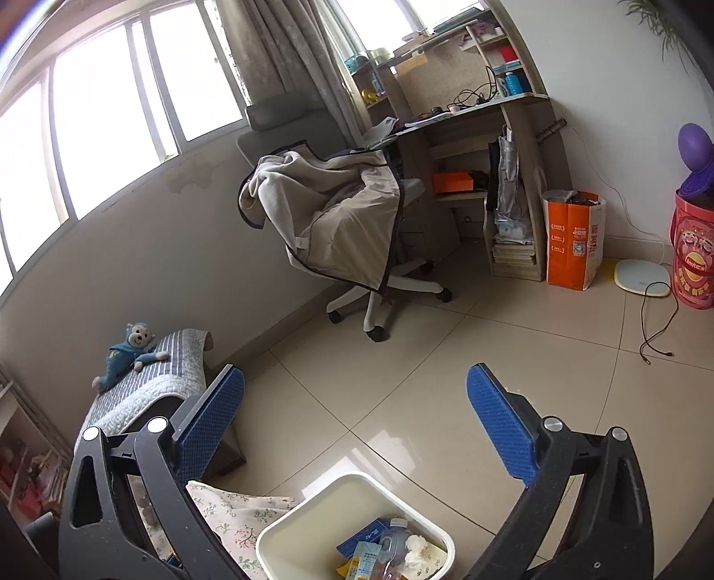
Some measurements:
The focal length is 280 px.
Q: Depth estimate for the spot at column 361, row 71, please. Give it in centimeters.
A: 128.1 cm
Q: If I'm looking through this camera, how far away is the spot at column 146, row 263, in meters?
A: 0.964 m
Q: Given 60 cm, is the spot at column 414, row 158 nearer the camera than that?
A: nope
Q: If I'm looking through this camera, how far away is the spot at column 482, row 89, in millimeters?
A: 936 mm
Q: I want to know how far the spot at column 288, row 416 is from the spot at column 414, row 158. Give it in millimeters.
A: 1284 mm
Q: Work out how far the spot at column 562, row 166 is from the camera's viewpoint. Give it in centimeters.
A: 82.4 cm
